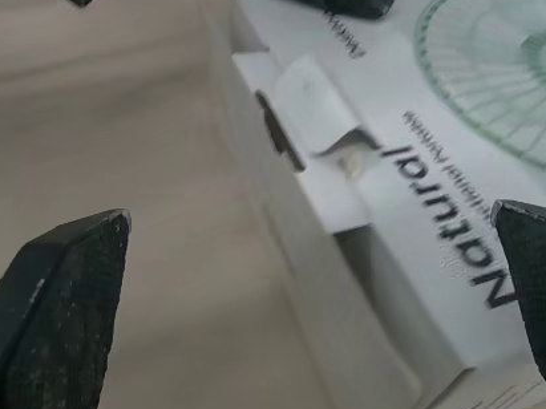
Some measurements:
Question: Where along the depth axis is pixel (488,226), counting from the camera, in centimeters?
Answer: 11.8 centimetres

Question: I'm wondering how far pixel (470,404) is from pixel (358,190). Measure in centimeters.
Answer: 5.7 centimetres

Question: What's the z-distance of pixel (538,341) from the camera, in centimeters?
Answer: 8.8 centimetres

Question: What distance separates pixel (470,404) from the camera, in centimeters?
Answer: 12.5 centimetres

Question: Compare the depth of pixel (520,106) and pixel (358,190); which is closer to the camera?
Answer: pixel (358,190)

